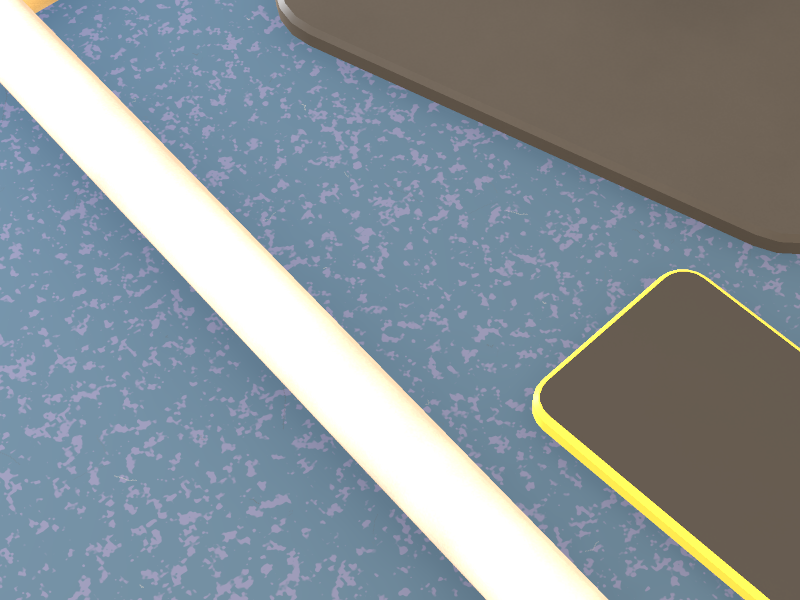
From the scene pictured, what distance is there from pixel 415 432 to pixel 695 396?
0.295 ft

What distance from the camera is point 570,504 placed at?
23.61 inches

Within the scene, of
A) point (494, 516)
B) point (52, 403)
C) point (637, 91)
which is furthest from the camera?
point (637, 91)

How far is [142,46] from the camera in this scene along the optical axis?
2.302 ft

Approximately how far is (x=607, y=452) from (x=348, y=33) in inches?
7.21

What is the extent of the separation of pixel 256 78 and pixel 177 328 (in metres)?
0.105

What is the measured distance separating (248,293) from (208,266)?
17 mm

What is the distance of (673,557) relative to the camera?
1.934 ft

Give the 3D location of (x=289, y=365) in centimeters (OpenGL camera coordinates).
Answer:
(-3.3, -2.0, -60.4)

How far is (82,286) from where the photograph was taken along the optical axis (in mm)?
645

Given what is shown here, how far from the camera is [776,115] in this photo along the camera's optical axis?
2.200 feet

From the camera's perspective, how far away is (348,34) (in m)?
0.691

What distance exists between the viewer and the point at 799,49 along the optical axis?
68.7 centimetres

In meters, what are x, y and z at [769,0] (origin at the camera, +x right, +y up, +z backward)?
(0.129, 0.104, -0.700)

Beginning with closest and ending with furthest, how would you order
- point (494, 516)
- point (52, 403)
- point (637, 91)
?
point (494, 516) < point (52, 403) < point (637, 91)

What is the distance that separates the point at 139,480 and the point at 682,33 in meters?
0.244

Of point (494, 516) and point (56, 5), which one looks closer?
point (494, 516)

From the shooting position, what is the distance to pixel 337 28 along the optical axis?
69.3 cm

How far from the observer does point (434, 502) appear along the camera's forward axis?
1.883ft

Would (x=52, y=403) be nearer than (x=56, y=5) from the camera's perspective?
Yes

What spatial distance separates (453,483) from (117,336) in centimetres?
12.7

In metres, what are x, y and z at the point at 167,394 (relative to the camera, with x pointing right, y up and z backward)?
(-0.072, -0.029, -0.622)
